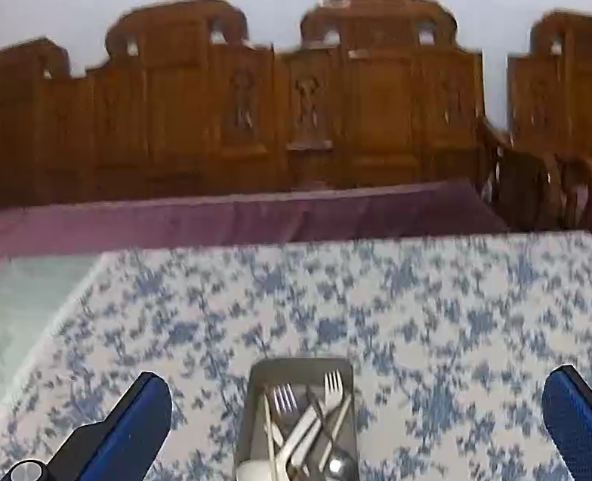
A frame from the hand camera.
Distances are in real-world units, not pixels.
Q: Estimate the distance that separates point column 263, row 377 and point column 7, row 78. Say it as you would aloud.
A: one hundred seventy-one centimetres
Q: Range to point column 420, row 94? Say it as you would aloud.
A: one hundred forty-five centimetres
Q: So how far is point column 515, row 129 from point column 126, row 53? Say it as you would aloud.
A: one hundred forty-one centimetres
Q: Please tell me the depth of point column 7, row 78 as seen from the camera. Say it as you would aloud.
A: one hundred fifty-three centimetres
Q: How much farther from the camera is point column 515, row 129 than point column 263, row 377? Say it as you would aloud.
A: ninety-one centimetres
